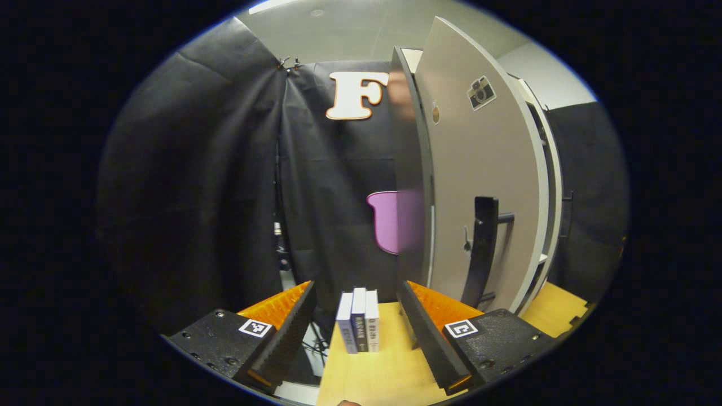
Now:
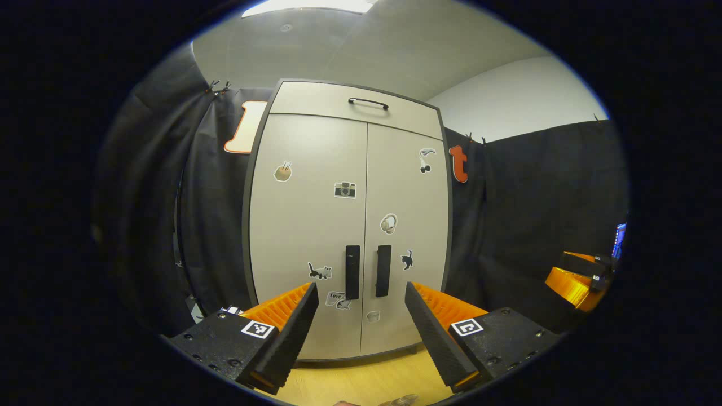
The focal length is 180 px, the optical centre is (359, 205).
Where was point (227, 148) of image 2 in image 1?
[329, 115]
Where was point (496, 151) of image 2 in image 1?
[561, 118]
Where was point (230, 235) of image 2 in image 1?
[347, 207]
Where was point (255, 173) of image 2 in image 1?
[427, 128]
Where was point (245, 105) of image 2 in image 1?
[332, 75]
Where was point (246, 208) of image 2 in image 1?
[426, 162]
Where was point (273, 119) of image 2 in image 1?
[420, 80]
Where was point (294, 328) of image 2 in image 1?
on the gripper
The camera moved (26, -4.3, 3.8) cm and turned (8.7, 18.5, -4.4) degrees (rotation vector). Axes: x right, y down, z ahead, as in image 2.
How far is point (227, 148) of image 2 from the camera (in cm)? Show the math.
Match in image 1: (329, 115)
Lens distortion: too large to triangulate
Estimated depth ≈ 56.6 cm
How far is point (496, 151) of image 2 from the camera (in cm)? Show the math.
Match in image 1: (561, 118)
Lens distortion: too large to triangulate
Estimated depth ≈ 94.0 cm
